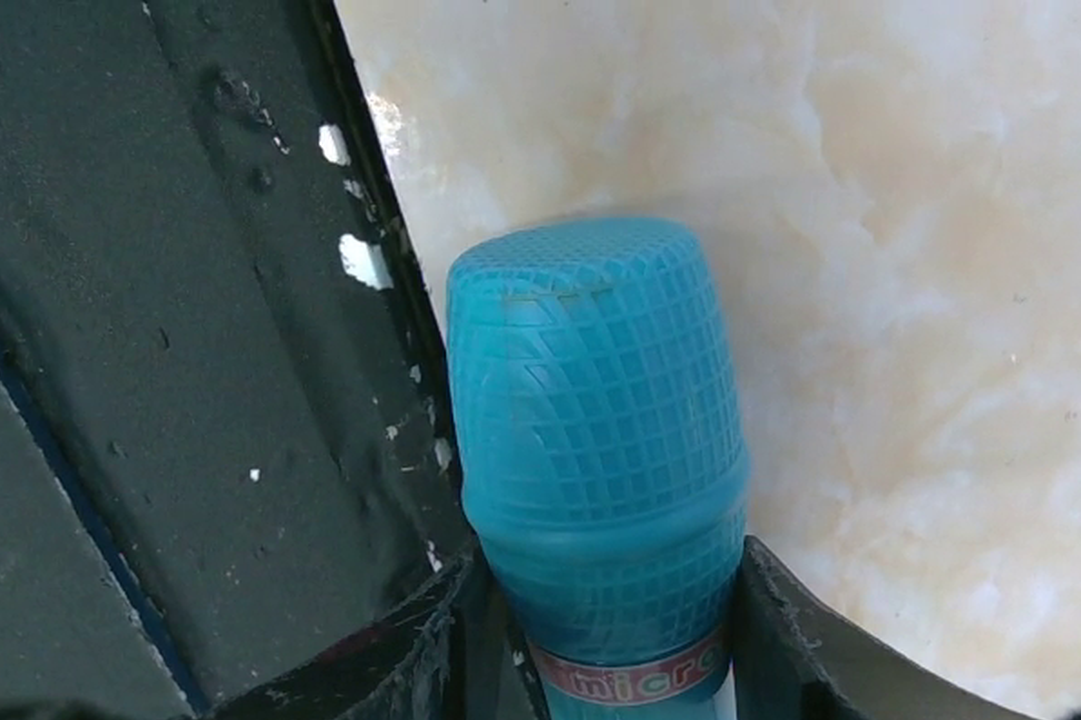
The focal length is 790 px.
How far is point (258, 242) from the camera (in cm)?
12.4
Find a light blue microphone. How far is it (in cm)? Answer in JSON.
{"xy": [592, 370], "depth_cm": 10.6}
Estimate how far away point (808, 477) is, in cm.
16.0
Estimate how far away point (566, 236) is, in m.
0.122
